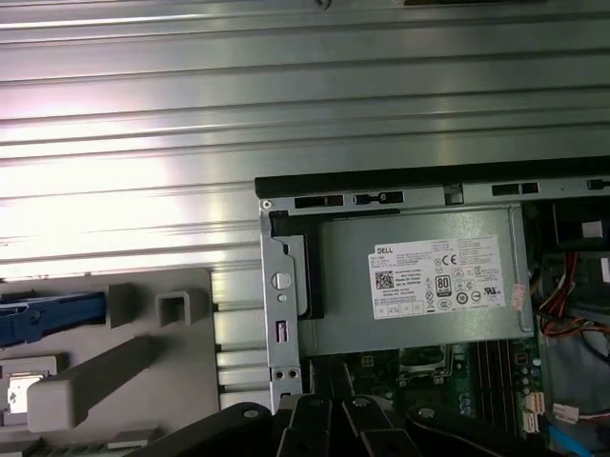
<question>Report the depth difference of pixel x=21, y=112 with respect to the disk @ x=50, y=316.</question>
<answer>Around 4.8 in, I think.</answer>
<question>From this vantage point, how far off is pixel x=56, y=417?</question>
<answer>Looks like 8.6 in.</answer>
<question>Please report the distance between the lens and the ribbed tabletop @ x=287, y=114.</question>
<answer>15.0 in, roughly.</answer>
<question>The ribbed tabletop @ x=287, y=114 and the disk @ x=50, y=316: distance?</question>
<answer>I'd say 10.5 in.</answer>
